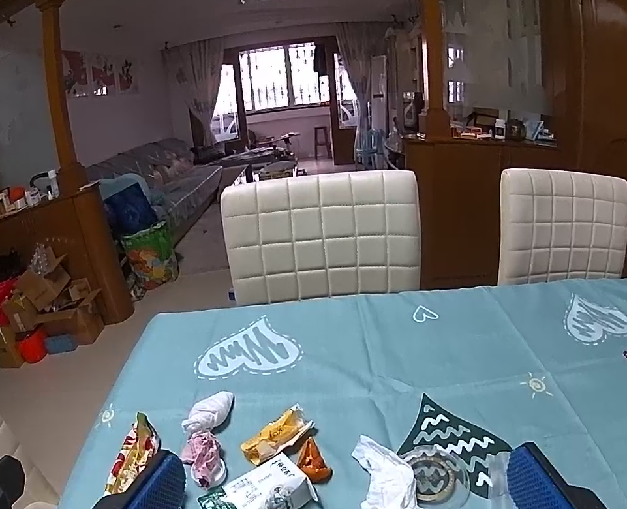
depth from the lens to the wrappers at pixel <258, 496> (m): 0.32
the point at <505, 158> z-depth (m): 1.96
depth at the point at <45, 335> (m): 2.09
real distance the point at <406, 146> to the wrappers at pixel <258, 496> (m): 1.96
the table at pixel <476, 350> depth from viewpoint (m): 0.55
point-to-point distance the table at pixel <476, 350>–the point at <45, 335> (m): 2.50
